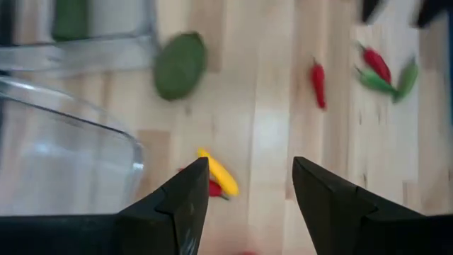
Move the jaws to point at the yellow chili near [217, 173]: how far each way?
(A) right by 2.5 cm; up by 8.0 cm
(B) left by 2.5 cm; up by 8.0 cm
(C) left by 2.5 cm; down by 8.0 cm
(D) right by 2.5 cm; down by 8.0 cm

(C) left by 2.5 cm; down by 8.0 cm

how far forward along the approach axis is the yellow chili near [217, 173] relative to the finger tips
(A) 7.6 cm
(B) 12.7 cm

(B) 12.7 cm

